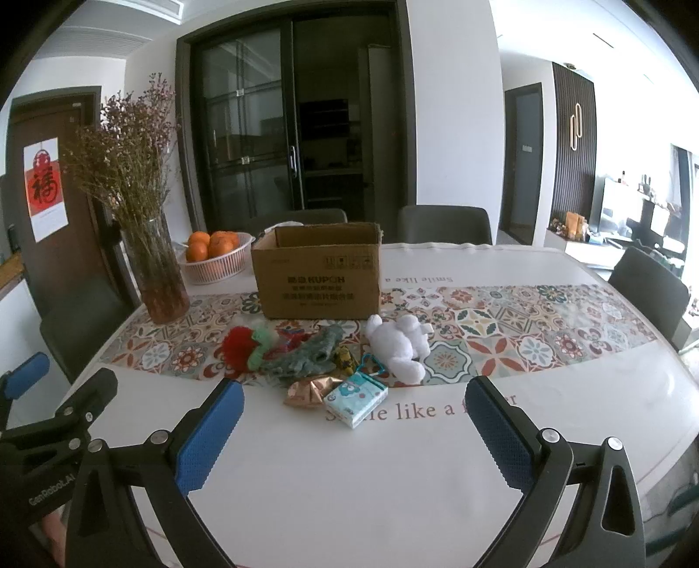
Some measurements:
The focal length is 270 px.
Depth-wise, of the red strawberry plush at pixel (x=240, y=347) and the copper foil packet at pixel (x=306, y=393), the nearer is the copper foil packet.
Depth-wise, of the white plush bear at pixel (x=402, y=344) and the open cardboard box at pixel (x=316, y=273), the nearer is the white plush bear.
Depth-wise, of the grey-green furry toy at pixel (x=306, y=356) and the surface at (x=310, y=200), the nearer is the grey-green furry toy at pixel (x=306, y=356).
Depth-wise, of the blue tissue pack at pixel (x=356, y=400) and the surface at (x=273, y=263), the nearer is the blue tissue pack at pixel (x=356, y=400).
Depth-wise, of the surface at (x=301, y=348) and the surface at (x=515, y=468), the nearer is the surface at (x=515, y=468).
